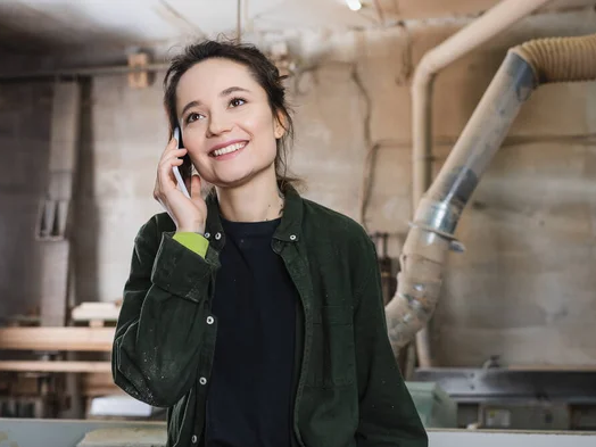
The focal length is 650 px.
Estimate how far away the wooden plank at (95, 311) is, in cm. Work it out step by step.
Edge pixels: (71, 311), (119, 311)
Real size ≈ 16.8 cm
Size in pixels = 119 - 71 = 48 px
Distance from the camera = focal length × real size / size in pixels = 650 × 16.8 / 48 = 227.5 cm
